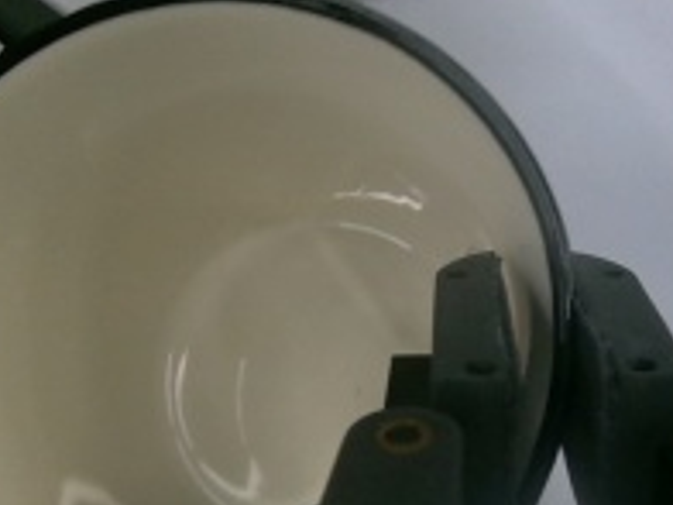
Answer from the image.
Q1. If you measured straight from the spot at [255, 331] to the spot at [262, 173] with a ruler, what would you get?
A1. roughly 3.8 centimetres

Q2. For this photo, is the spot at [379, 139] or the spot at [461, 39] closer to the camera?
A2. the spot at [379, 139]

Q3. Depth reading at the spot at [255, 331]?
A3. roughly 16.3 centimetres

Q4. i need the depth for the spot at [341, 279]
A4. roughly 16.2 centimetres

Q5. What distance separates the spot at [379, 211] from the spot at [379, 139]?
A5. roughly 2.8 centimetres

